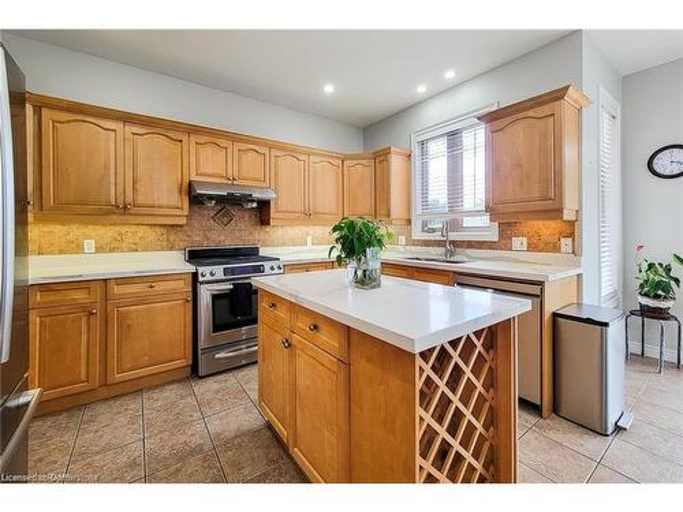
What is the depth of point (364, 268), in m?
1.619
